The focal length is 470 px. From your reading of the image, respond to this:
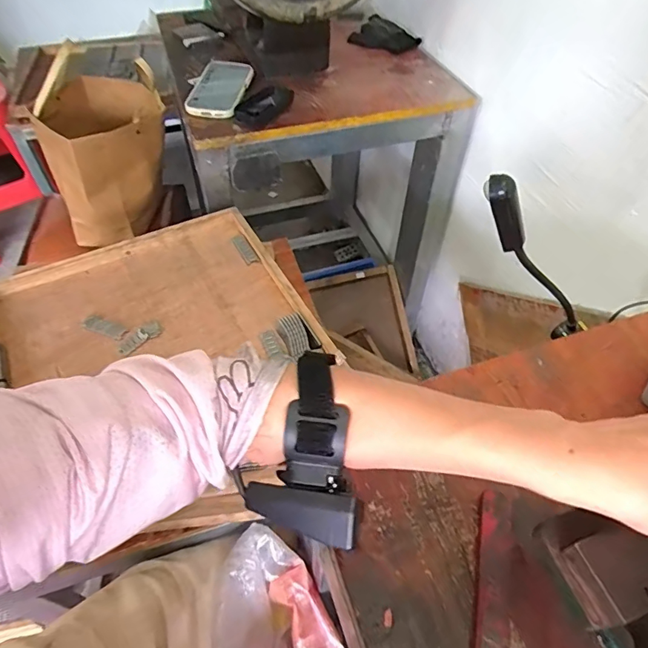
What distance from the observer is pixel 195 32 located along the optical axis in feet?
3.051

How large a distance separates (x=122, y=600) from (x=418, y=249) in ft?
2.887

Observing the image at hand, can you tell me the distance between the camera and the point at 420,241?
3.560 ft

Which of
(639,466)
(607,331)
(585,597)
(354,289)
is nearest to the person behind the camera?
(639,466)

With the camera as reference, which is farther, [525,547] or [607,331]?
[607,331]

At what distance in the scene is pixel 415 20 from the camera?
96.0 centimetres

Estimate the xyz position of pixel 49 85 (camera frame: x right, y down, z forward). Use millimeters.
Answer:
(-486, -423, 825)

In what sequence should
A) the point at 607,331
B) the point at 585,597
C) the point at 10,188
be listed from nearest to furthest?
the point at 585,597
the point at 607,331
the point at 10,188

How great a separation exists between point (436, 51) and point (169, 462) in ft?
3.180

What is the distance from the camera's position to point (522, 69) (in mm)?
772

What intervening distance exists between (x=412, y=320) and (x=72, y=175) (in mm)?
883

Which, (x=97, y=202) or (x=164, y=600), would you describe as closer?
(x=164, y=600)

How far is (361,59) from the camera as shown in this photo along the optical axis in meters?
0.961

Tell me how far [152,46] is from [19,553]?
147.4 cm

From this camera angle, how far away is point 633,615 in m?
0.241

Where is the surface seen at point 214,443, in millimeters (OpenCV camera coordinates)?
(-61, 67, 262)

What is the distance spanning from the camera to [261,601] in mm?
599

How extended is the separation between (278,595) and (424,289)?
31.91 inches

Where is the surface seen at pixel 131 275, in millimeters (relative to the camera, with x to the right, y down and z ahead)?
(-294, -74, 712)

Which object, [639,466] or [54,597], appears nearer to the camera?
[639,466]

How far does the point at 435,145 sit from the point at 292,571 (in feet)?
2.463

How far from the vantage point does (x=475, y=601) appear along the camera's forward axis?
32.8 cm

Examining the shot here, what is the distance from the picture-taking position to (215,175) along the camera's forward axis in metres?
0.773
